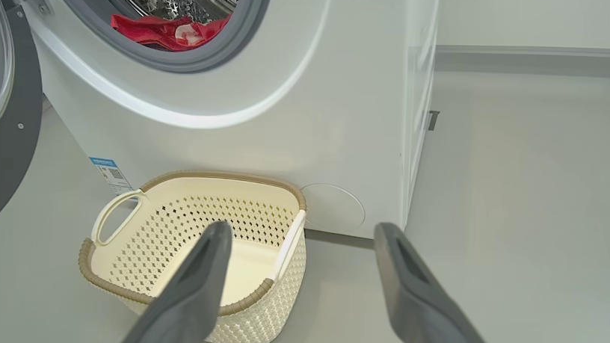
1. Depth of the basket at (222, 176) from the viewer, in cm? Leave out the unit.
56.3
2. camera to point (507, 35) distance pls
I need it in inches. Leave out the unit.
34.3
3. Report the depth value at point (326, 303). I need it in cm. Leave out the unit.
50.8
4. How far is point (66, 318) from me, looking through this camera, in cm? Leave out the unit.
54.4
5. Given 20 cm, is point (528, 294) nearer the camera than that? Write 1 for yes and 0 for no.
0
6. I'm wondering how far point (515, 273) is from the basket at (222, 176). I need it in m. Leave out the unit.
0.446
